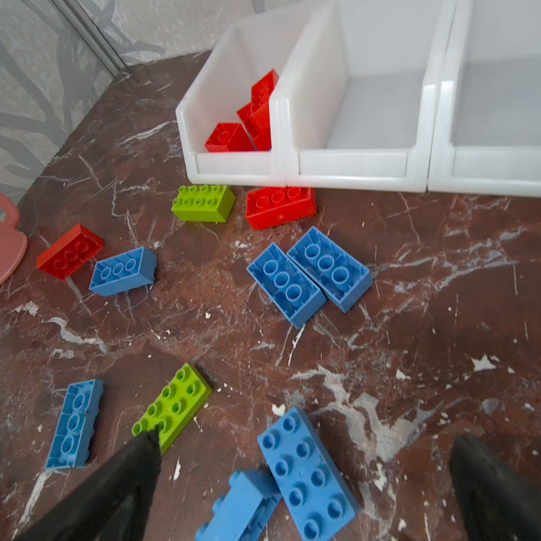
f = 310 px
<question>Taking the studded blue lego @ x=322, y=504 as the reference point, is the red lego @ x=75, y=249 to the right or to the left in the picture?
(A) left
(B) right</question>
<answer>(A) left</answer>
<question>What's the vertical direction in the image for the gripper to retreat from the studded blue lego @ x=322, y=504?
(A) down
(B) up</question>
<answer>(B) up</answer>
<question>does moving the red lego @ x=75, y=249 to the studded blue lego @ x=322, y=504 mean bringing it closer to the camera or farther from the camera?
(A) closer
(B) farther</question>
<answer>(A) closer</answer>
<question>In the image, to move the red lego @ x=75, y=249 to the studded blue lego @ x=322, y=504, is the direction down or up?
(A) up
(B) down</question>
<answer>(B) down</answer>
